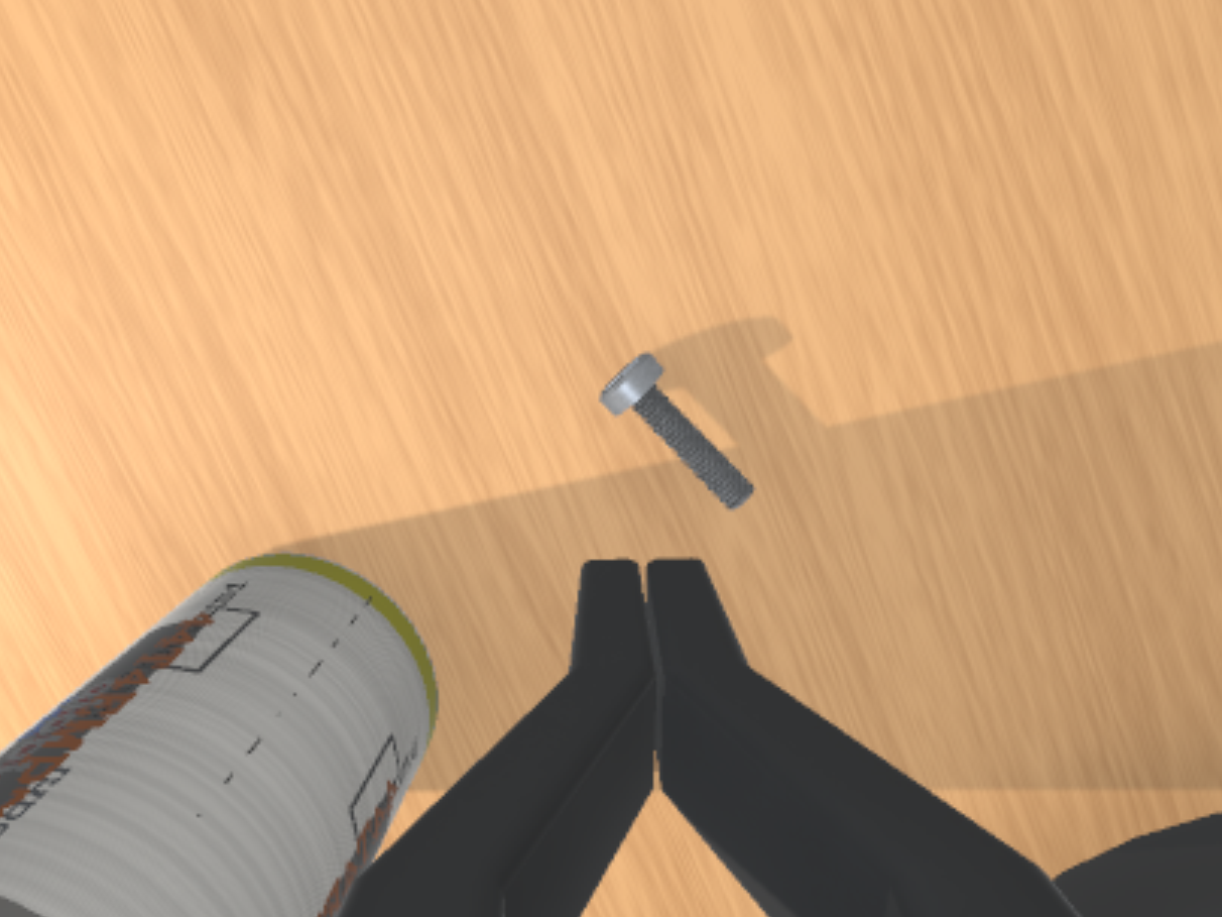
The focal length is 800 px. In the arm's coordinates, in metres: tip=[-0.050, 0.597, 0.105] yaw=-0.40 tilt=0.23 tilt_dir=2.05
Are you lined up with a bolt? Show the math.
Bolt: at (676, 428)
Going straight down, the gripper lands at: (667, 440)
Gap right in the image: about 0.002 m
Gap up in the image: about 0.006 m
Image right, in the arm's axes = (cos(yaw), sin(yaw)) = (cos(-0.40), sin(-0.40)) = (0.921, -0.389)
Image up, in the arm's axes = (-sin(yaw), cos(yaw)) = (0.389, 0.921)
Move = gap right * image right + gap up * image up = 0.002 * (0.921, -0.389) + 0.006 * (0.389, 0.921) = (0.004, 0.005) m
Target = tip + move = (-0.050, 0.597) + (0.004, 0.005) = (-0.046, 0.602) m
Length of the move = sqrt(0.004^2 + 0.005^2) = 0.006 m
Lined up (within 0.02 m)? 0.006 < 0.02, so yes
